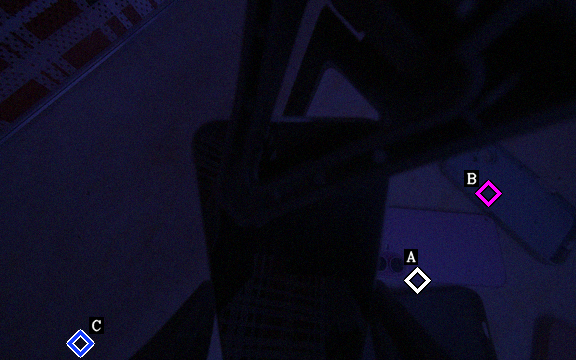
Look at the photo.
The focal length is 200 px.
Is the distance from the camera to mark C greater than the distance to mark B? no
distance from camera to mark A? Mark A sits about 21.7 centimeters away.
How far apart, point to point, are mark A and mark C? Straight line: 34.9 centimeters.
